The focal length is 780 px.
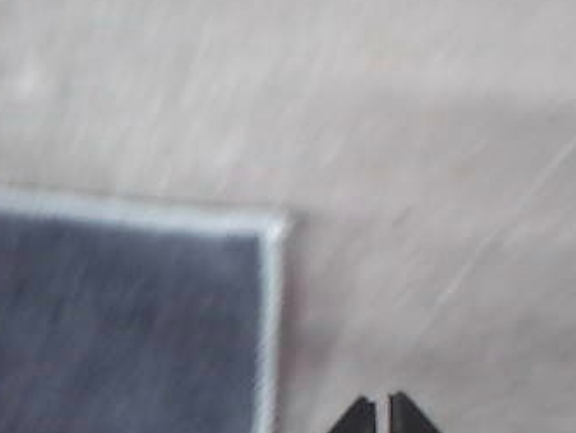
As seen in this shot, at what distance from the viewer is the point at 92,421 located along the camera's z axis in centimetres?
27.9

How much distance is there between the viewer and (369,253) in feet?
0.92

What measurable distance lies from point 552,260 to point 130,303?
15.2 centimetres

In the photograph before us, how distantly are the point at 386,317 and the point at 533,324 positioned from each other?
0.05 m

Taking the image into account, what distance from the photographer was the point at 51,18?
35.6cm

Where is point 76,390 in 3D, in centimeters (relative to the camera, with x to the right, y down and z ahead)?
(-7.3, 6.1, 28.5)

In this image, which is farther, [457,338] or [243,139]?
[243,139]

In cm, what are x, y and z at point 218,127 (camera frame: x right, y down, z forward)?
(-2.7, -3.5, 31.5)

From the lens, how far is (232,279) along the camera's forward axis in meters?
0.29

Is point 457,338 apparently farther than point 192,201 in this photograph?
No

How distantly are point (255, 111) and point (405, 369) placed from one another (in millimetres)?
120

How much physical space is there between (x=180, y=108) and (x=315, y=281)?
0.311 ft

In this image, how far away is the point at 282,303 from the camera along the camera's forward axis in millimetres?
279

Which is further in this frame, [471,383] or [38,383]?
[38,383]

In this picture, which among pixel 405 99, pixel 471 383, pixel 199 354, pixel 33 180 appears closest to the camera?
pixel 471 383

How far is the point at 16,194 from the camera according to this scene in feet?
1.06

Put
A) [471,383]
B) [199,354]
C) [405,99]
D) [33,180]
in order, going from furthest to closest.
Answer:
[33,180]
[405,99]
[199,354]
[471,383]

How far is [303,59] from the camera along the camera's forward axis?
0.32 metres

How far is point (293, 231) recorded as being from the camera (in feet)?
0.95

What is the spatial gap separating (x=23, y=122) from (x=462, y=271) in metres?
0.19

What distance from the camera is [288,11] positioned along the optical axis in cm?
32.9

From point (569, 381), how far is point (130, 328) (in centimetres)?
15.4

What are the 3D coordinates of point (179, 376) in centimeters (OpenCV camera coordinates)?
(-3.8, 5.6, 27.8)
